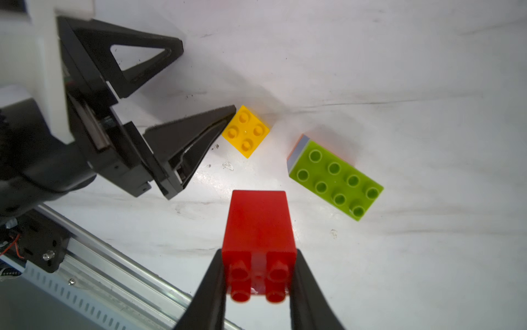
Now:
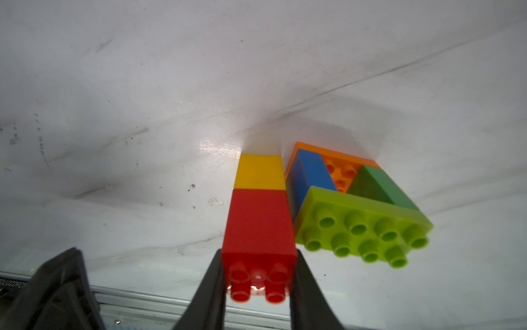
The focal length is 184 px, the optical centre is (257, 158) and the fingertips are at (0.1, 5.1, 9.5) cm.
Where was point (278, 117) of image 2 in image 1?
[295, 112]
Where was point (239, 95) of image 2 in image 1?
[274, 89]
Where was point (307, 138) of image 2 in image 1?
[310, 133]
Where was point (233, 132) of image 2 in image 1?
[262, 113]
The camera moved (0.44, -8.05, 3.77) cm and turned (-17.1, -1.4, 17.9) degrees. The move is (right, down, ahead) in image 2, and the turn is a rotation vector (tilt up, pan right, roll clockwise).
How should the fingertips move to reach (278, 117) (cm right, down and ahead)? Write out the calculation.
Same point in image 1: (295, 112)
Lens distortion: small
Corrected for the turn = (295, 112) rotated by (17.1, 1.4, -17.9) degrees = (278, 35)
Shift in y = 35 - 117 = -82 px
Pixels from centre = 35 - 158 = -123 px
Depth = (focal length × move down - pixels from centre × move ahead) / shift = (184 × (-8.05) - (-123) × 3.77) / (-82) = (-1481.2 - (-463.71)) / (-82) = -1017.49 / (-82) = 12.4 cm
Right of the camera ≈ 1.4 cm
Down from the camera ≈ -2.5 cm
From the fingertips = (right, down, depth) - fingertips = (1.4, -2.5, 12.4) - (0.1, 5.1, 9.5) = (1.3, -7.6, 2.9) cm
Between the fingers? no
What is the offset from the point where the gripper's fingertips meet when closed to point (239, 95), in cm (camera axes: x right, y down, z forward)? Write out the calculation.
Same point in image 1: (274, 89)
Lens distortion: small
Corrected for the turn = (274, 89) rotated by (17.1, 1.4, -17.9) degrees = (246, 14)
Shift in y = 14 - 95 = -81 px
Pixels from centre = 14 - 158 = -144 px
Depth = (focal length × move down - pixels from centre × move ahead) / shift = (184 × (-8.05) - (-144) × 3.77) / (-81) = (-1481.2 - (-542.88)) / (-81) = -938.32 / (-81) = 11.6 cm
Right of the camera ≈ -1.1 cm
Down from the camera ≈ -3.7 cm
From the fingertips = (right, down, depth) - fingertips = (-1.1, -3.7, 11.6) - (0.1, 5.1, 9.5) = (-1.2, -8.8, 2.1) cm
Between the fingers? no
